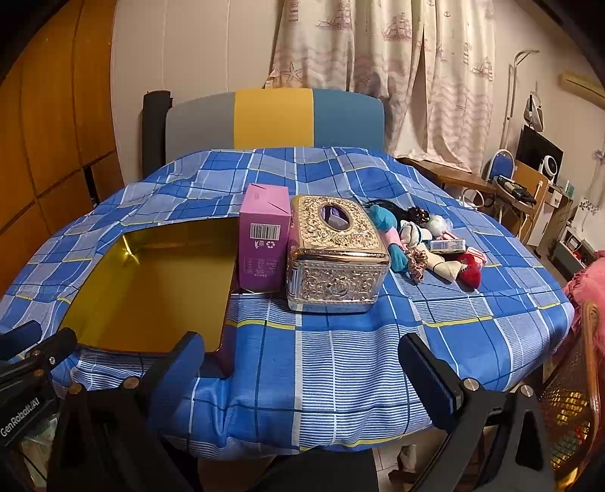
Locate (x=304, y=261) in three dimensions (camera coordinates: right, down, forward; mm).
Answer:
(5, -3, 252)

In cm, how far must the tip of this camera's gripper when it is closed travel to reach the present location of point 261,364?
13.4

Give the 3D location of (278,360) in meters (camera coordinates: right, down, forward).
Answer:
(-0.025, 0.106, 0.241)

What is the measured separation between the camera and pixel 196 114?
0.89 metres

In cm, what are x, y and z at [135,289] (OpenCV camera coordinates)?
(-28.3, 4.3, 32.5)

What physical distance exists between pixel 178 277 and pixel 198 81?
50.18 inches

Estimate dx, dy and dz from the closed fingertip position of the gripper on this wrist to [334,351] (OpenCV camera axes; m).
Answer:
(0.038, 0.064, 0.126)

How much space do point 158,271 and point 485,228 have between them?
88.9cm

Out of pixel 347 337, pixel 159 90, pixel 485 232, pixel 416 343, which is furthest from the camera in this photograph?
pixel 159 90

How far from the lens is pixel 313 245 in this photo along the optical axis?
0.835 feet

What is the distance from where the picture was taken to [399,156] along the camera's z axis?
1.19 metres

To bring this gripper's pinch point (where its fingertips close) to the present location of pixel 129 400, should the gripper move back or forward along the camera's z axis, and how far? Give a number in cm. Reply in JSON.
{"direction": "back", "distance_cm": 7.7}

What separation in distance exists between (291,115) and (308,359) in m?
1.07

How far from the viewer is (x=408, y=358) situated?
94 mm

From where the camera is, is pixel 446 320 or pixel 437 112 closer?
pixel 446 320

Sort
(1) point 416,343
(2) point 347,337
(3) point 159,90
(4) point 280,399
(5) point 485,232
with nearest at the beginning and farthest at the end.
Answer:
(1) point 416,343
(4) point 280,399
(2) point 347,337
(5) point 485,232
(3) point 159,90

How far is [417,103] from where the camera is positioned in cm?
100.2

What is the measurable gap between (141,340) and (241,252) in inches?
7.39

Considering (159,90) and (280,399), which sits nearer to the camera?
(280,399)

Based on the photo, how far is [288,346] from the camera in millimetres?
260

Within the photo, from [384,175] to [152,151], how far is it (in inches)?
46.52

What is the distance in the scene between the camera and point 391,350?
249 mm

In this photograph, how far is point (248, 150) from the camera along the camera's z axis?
85.0 centimetres

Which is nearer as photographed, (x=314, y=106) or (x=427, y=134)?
(x=314, y=106)

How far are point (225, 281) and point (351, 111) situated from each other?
1.07 m

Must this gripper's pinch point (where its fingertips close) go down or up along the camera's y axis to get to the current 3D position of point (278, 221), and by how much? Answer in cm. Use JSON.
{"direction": "up", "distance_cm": 8.5}

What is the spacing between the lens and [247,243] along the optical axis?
0.28 metres
